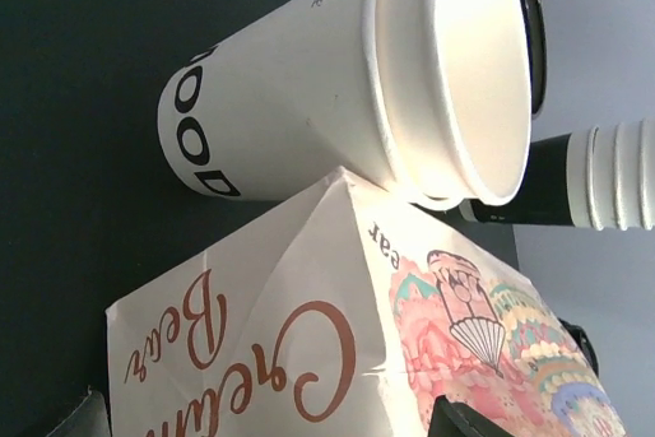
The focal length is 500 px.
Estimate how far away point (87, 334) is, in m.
0.19
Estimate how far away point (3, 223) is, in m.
0.16
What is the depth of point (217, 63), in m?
0.18
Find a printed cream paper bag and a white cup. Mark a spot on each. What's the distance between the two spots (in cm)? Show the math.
Printed cream paper bag: pixel (280, 366), depth ~ 12.3 cm
White cup: pixel (388, 75), depth ~ 12.7 cm
Gap across the image ~ 7.8 cm
Depth gap = 12.7 - 12.3 = 0.4 cm
Distance = sqrt(gap across the image**2 + depth gap**2) = sqrt(7.8**2 + 0.4**2) = 7.8 cm
